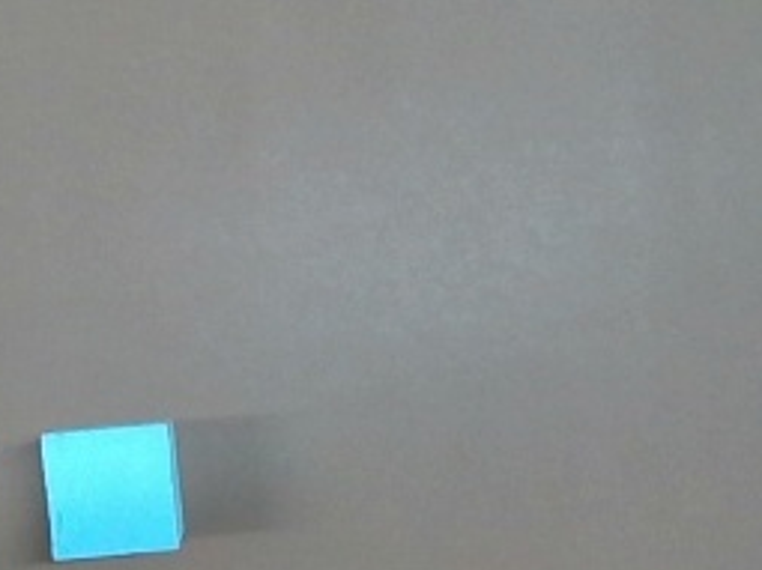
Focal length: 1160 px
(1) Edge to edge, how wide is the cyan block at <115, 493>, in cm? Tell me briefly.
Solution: From the image, the width of the cyan block at <115, 493> is estimated at 6.0cm.
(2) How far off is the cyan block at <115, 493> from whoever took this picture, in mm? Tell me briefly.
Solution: The range from the camera to the cyan block at <115, 493> is 531mm.
